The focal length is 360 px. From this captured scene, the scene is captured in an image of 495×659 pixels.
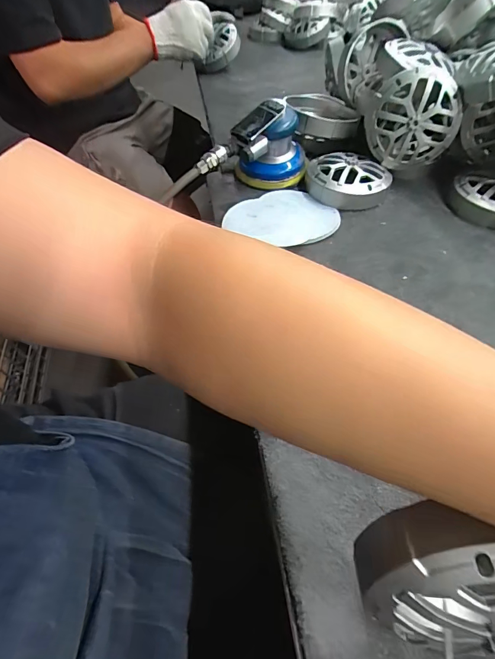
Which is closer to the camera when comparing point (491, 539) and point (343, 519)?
point (491, 539)

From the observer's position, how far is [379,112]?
1.552 feet

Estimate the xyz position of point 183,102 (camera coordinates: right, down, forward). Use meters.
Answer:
(-0.180, -0.635, 0.994)

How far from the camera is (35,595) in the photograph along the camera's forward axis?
198mm

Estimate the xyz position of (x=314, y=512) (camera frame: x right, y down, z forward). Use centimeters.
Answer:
(4.9, 13.5, 26.2)

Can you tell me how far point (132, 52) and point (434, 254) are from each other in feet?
2.232

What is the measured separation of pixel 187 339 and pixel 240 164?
43.0cm

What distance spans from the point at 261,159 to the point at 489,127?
0.979ft

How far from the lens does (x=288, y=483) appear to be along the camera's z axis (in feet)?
0.903

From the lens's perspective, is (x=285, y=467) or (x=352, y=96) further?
(x=352, y=96)

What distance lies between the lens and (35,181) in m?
0.149

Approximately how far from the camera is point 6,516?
19.6cm

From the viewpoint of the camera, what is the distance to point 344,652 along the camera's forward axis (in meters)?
0.215

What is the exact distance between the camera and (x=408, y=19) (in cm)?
56.9

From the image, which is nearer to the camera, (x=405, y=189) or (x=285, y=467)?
(x=285, y=467)

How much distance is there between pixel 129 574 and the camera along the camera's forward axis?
11.79 inches

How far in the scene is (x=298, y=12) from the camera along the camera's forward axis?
86.7 cm

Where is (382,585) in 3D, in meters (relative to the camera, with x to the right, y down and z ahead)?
(0.064, 0.121, 0.167)

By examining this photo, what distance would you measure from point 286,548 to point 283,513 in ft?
0.072

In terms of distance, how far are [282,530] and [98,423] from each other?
9.18 inches

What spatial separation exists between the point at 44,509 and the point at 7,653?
0.215 feet

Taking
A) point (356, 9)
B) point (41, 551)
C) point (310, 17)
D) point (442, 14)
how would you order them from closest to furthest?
1. point (41, 551)
2. point (442, 14)
3. point (310, 17)
4. point (356, 9)

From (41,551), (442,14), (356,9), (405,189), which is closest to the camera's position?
(41,551)
